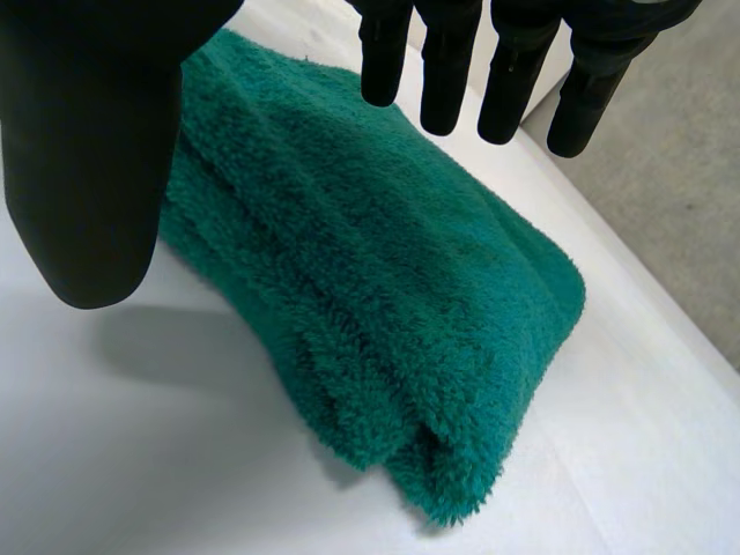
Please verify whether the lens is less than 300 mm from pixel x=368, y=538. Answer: Yes.
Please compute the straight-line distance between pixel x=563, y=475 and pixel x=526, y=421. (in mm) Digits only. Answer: 26
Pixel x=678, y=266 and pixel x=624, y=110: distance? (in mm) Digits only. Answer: 291
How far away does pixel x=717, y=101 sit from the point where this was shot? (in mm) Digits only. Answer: 664
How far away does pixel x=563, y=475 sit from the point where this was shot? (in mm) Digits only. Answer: 197
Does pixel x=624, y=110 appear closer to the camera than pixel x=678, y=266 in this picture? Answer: No.
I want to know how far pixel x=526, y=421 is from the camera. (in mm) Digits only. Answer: 208
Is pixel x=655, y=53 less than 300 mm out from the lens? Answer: No.
